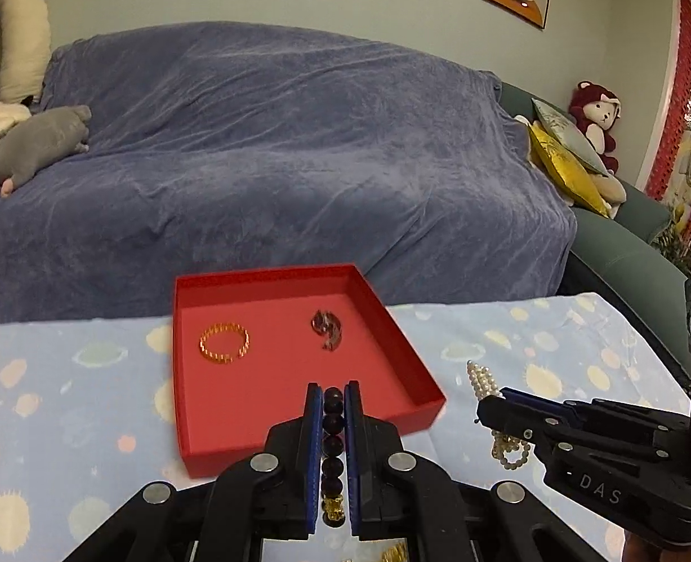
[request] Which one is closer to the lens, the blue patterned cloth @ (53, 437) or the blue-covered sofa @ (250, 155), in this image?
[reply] The blue patterned cloth is the nearer one.
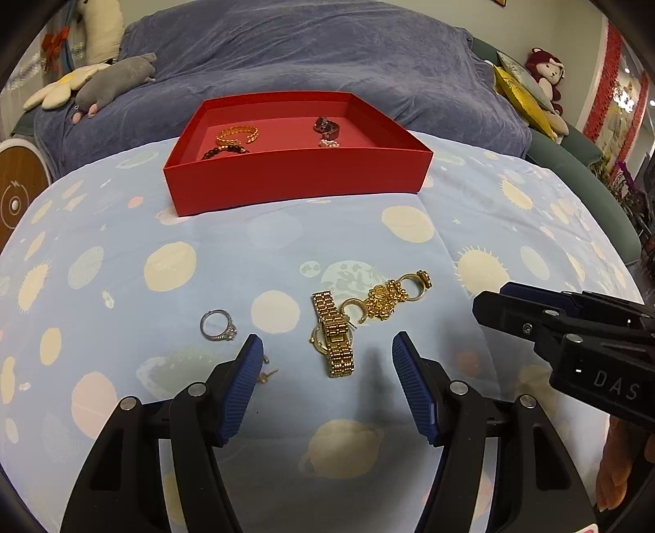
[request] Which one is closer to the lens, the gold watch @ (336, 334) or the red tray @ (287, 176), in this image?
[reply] The gold watch is the nearer one.
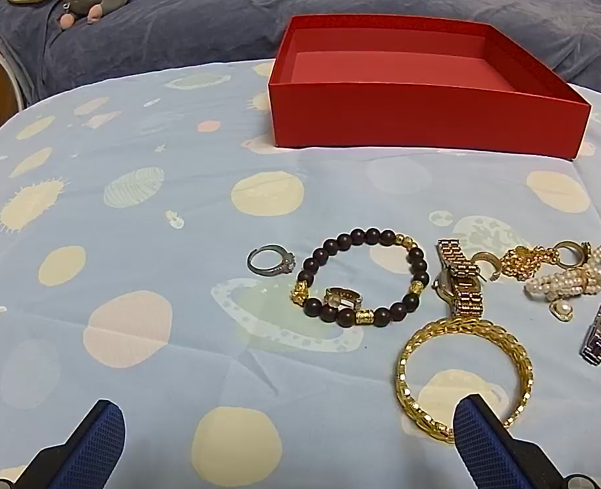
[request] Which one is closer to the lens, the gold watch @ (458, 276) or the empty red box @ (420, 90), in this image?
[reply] The gold watch is the nearer one.
